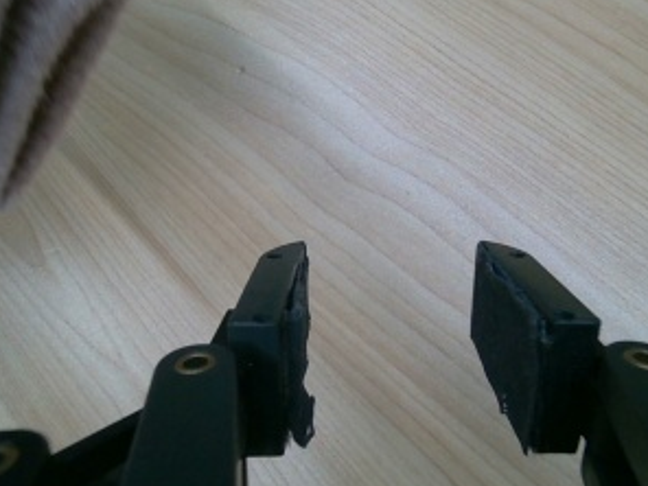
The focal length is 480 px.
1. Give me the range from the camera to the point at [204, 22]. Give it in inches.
~8.6 in
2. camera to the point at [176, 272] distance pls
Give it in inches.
~7.2 in
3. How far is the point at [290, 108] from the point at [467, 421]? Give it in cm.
~13.8 cm
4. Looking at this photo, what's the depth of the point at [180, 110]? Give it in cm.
~20.5 cm
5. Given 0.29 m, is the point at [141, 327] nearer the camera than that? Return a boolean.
True
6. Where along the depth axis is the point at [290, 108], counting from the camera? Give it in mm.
~200 mm
